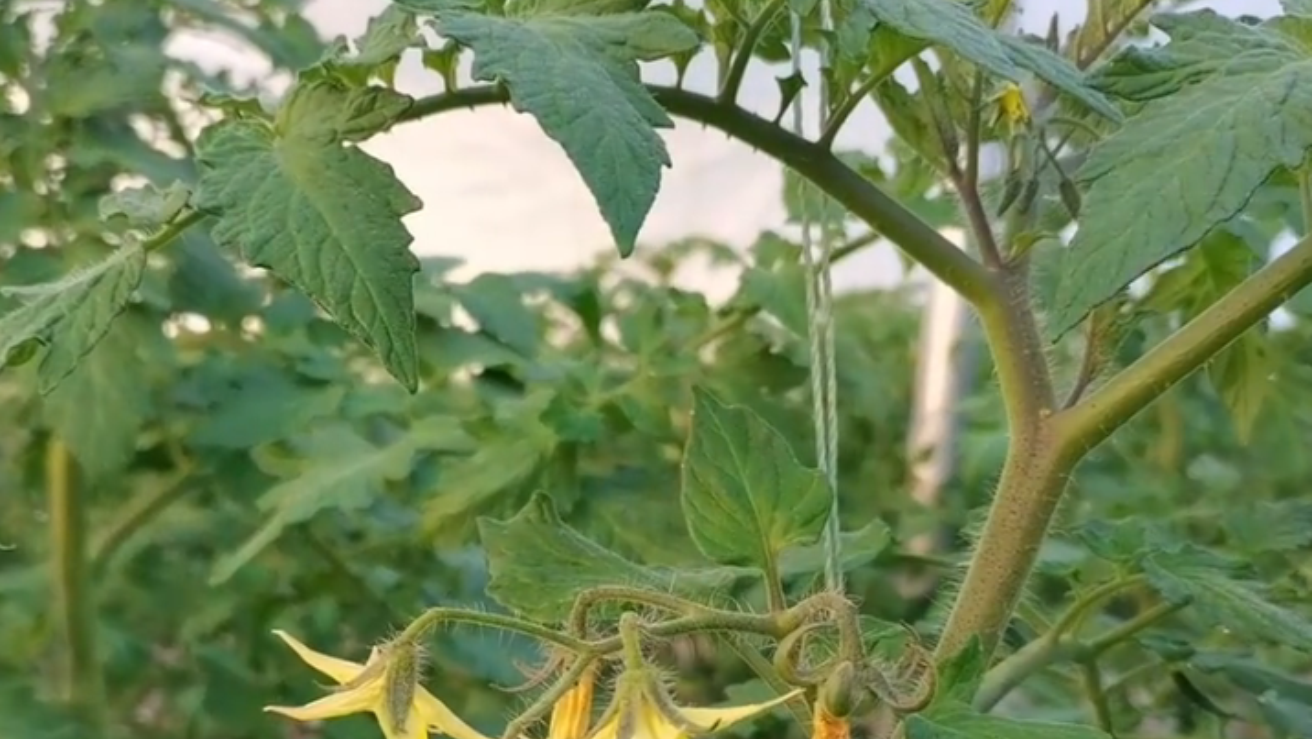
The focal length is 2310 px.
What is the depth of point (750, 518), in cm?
34.9
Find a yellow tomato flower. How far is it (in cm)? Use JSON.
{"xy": [647, 727], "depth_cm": 30.2}
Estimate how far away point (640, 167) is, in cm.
29.8
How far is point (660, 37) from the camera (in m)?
0.318
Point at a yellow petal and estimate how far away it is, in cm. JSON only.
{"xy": [732, 714], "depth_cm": 29.7}
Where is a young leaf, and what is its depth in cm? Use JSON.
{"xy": [323, 211], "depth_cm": 30.8}
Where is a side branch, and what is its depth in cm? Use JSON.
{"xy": [798, 162], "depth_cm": 35.9}
